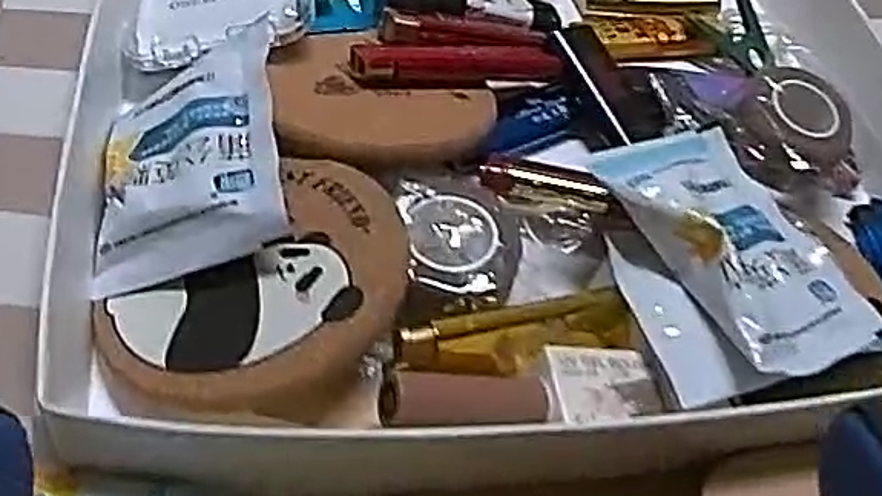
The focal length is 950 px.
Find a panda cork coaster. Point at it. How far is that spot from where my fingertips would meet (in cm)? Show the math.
Where the fingertips would meet: pixel (417, 390), depth ≈ 13.1 cm
Panda cork coaster: pixel (269, 333), depth ≈ 25.0 cm
Ahead = object depth − fingertip depth = 25.0 − 13.1 = 11.9 cm
Right of the fingertips ≈ -4.0 cm
Down from the fingertips ≈ 1.6 cm
Distance = √(ahead² + right² + down²) = √(11.9² + (-4.0)² + 1.6²) = 12.7 cm
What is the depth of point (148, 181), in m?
0.28
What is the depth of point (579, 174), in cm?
32.7
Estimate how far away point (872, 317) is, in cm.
28.1
